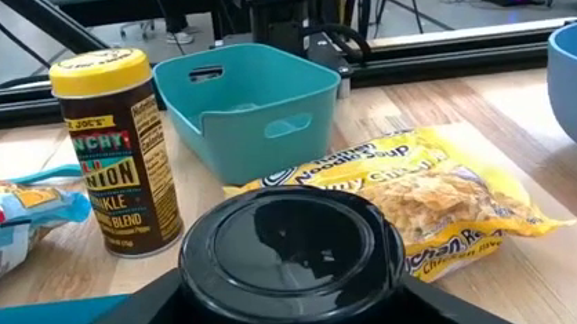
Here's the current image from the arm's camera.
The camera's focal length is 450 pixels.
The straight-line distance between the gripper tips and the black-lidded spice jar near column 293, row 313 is 3.4 cm.
